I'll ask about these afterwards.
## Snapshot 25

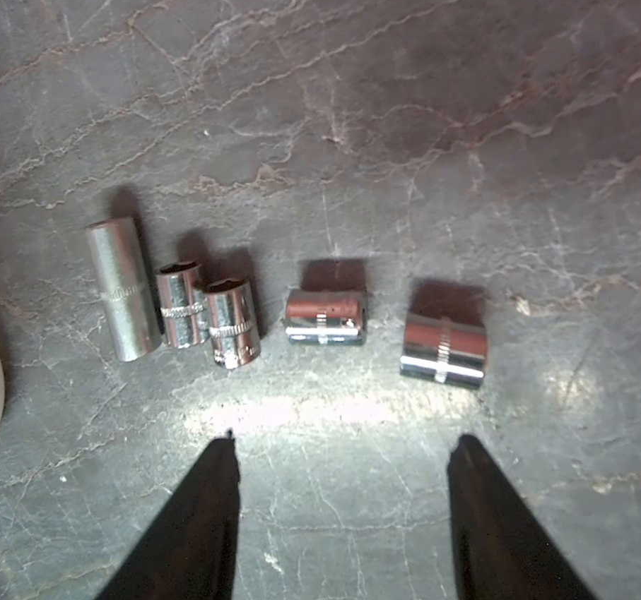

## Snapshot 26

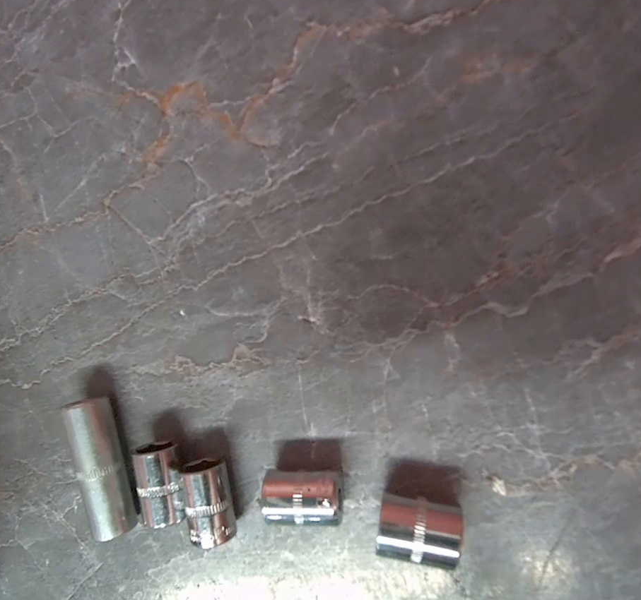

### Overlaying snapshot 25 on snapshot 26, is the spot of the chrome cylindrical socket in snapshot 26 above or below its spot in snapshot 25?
Below

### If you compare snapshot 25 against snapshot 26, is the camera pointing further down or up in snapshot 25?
Down

